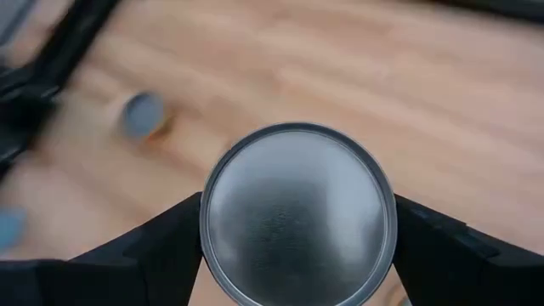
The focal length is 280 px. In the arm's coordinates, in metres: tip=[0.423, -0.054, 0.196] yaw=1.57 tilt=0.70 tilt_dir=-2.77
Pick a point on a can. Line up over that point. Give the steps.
Can: at (297, 225)
Where the gripper would land: (297, 202)
Error right in the picture: about 0.000 m
Error up in the picture: about -0.009 m
Picture right, in the arm's axes = (cos(yaw), sin(yaw)) = (cos(1.57), sin(1.57)) = (0.001, 1.000)
Picture up, in the arm's axes = (-sin(yaw), cos(yaw)) = (-1.000, 0.001)
Move = error right * picture right + error up * picture up = 0.000 * (0.001, 1.000) + (-0.009) * (-1.000, 0.001) = (0.009, 0.000) m
Goal = tip + move = (0.423, -0.054) + (0.009, 0.000) = (0.432, -0.054) m
Length of the move = sqrt(0.009^2 + 0.000^2) = 0.009 m
Lined up before the move (within 0.02 m)? 0.009 < 0.02, so yes
